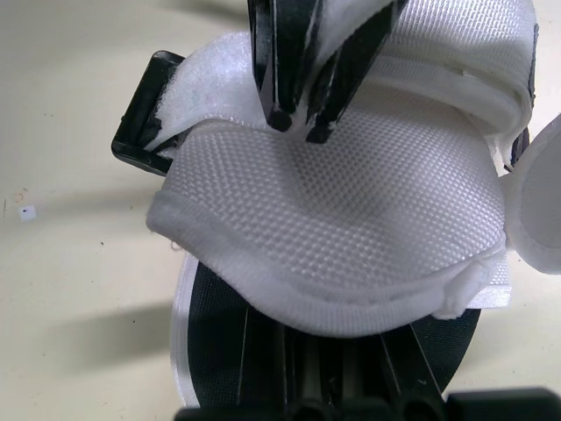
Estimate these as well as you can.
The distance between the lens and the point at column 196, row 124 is 0.071 m.
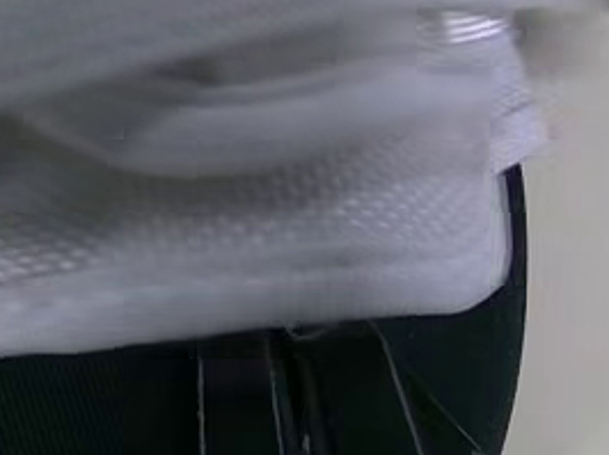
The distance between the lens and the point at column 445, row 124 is 0.081 m.
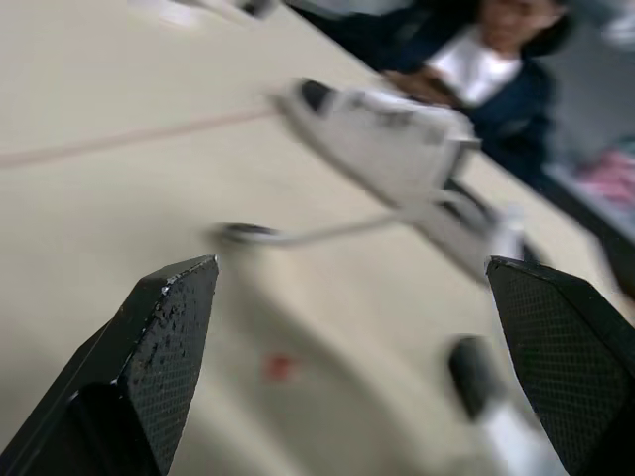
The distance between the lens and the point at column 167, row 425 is 0.069 m.
